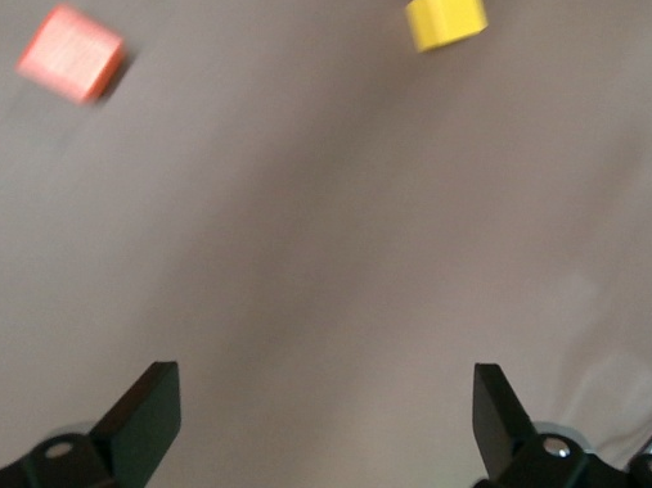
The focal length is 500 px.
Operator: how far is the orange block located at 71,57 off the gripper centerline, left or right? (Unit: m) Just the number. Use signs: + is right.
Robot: -0.206
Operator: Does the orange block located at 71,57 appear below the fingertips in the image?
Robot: no
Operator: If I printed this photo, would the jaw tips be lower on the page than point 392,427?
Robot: no
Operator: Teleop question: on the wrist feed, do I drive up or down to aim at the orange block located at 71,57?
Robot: up
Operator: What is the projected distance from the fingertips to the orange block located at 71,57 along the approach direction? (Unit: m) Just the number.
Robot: 0.219
